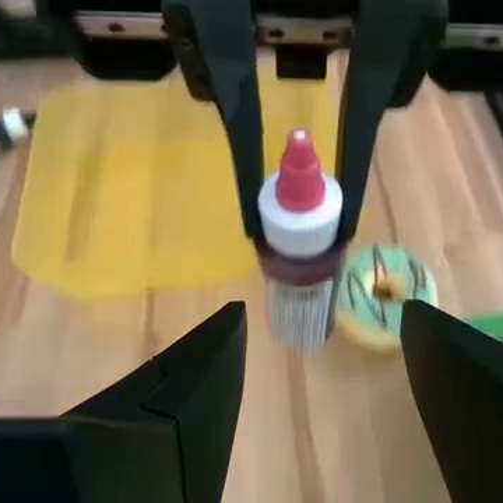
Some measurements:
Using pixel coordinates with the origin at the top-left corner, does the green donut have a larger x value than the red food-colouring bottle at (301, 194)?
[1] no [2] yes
2
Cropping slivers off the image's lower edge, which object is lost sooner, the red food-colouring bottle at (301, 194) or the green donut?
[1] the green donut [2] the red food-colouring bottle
1
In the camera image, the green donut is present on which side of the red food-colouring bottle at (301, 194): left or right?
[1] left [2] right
2
